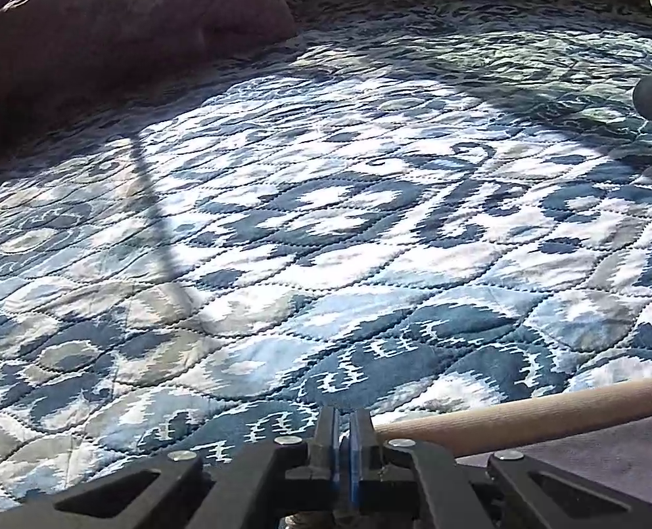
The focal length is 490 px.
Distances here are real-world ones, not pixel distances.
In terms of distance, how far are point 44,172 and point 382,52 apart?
0.54 meters

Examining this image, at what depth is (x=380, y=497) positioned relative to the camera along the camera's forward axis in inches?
3.75

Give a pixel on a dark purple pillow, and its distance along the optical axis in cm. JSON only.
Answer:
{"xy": [128, 7], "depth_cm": 77.2}

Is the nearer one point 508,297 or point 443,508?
point 443,508

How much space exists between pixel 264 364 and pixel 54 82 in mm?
848

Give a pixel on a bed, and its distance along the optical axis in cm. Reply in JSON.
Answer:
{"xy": [338, 224], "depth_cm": 34.0}

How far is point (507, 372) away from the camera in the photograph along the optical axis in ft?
0.70

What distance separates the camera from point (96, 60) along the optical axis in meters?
0.80

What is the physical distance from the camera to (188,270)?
327 mm

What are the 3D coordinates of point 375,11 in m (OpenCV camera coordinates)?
(0.118, -0.632, 1.100)

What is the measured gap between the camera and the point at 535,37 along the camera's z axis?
79.4cm

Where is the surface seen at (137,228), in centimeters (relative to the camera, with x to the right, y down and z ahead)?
(-15.7, -3.2, 39.0)

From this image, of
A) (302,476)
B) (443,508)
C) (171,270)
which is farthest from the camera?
(171,270)

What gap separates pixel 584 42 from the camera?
76.6 centimetres

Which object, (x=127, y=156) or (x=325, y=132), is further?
(x=127, y=156)

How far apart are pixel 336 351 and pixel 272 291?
0.07 meters

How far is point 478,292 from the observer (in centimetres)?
26.1

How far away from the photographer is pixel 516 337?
0.23 meters

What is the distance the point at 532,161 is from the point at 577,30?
735 millimetres
